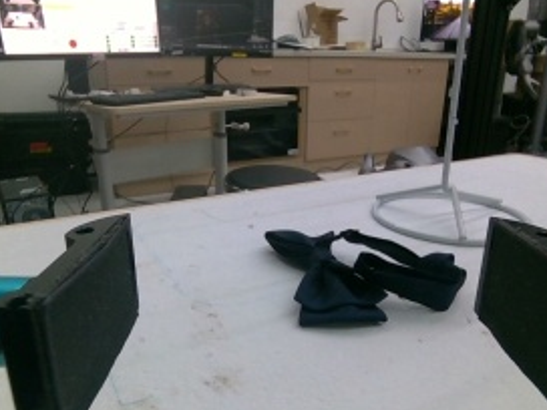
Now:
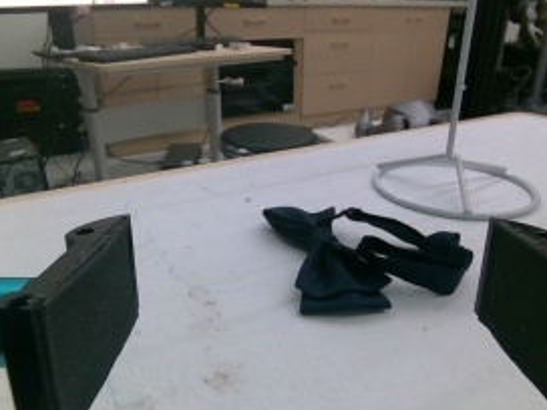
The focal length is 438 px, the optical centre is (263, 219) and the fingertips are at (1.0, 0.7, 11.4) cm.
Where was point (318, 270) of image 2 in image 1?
[317, 285]
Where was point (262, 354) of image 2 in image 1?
[261, 360]
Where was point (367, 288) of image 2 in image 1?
[363, 302]
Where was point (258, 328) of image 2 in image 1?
[258, 337]
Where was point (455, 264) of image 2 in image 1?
[450, 280]
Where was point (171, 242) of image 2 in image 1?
[176, 261]
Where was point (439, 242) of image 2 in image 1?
[434, 261]
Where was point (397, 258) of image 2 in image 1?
[393, 273]
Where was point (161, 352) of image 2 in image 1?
[164, 357]
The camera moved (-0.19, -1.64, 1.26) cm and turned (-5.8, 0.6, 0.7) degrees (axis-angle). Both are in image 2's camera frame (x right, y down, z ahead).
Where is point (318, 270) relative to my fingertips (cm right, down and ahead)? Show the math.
Same point in image 1: (317, 285)
Lens distortion: small
Corrected for the turn = (317, 285) rotated by (5.8, -0.6, -0.7) degrees = (312, 240)
Disparity in y = 240 − 270 = -30 px
Pixels from centre = 240 − 219 = 21 px
Depth = (focal length × move down − pixels from centre × move ahead) ÷ disparity = (438 × (-1.64) − 21 × 1.26) ÷ (-30) = (-718.32 − 26.46) ÷ (-30) = -744.78 ÷ (-30) = 24.8 cm
Right of the camera = (x − centre x) × depth ÷ focal length = (318 − 263) × 24.8 ÷ 438 = 3.1 cm
Down from the camera = (y − centre y) × depth ÷ focal length = (270 − 219) × 24.8 ÷ 438 = 2.9 cm
Offset = (right, down, depth) − fingertips = (3.1, 2.9, 24.8) − (1.0, 0.7, 11.4) = (2.1, 2.2, 13.4) cm
Between the fingers? no
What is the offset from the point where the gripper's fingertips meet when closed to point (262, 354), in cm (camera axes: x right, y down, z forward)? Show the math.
Same point in image 1: (261, 360)
Lens distortion: small
Corrected for the turn = (261, 360) rotated by (5.8, -0.6, -0.7) degrees = (258, 313)
Disparity in y = 313 − 354 = -41 px
Pixels from centre = 313 − 219 = 94 px
Depth = (focal length × move down − pixels from centre × move ahead) ÷ disparity = (438 × (-1.64) − 94 × 1.26) ÷ (-41) = (-718.32 − 118.44) ÷ (-41) = -836.76 ÷ (-41) = 20.4 cm
Right of the camera = (x − centre x) × depth ÷ focal length = (262 − 263) × 20.4 ÷ 438 = 0.0 cm
Down from the camera = (y − centre y) × depth ÷ focal length = (354 − 219) × 20.4 ÷ 438 = 6.3 cm
Offset = (right, down, depth) − fingertips = (0.0, 6.3, 20.4) − (1.0, 0.7, 11.4) = (-1.0, 5.6, 9.0) cm
Between the fingers? no
